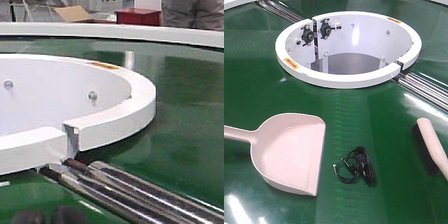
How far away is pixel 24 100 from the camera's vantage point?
3.787ft

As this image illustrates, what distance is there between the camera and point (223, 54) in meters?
1.433

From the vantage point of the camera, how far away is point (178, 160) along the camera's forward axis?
2.374ft

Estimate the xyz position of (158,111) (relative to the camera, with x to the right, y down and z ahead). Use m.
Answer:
(0.076, -0.001, 0.939)

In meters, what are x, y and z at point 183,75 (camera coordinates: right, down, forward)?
(0.150, -0.078, 1.209)

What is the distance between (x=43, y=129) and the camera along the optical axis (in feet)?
2.266

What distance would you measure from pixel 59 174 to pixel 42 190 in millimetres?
51

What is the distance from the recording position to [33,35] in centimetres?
169.9

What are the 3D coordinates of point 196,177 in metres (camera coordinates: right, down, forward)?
(0.099, 0.077, 0.674)

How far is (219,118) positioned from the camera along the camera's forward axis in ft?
2.983

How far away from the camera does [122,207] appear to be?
58.5cm

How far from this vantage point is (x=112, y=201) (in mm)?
600

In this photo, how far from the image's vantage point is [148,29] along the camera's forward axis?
164.4 centimetres

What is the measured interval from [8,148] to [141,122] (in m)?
0.238

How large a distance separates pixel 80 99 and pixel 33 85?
115 millimetres
